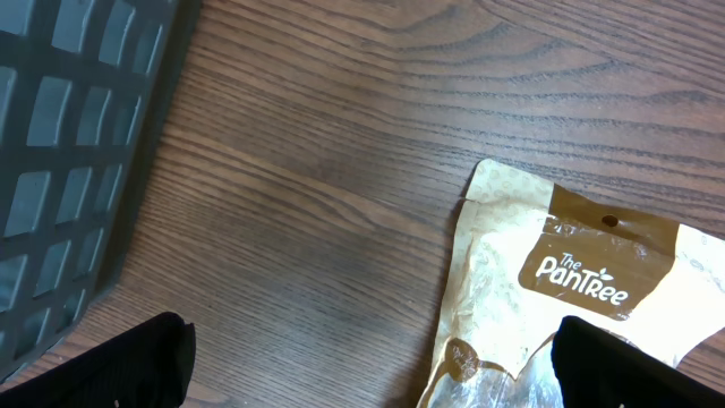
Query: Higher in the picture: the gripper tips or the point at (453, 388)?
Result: the gripper tips
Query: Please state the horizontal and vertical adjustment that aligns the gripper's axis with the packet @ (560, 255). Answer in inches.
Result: 4.2 right / 1.6 down
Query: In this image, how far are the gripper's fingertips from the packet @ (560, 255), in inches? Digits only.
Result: 5.9
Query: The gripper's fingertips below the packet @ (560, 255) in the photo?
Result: yes
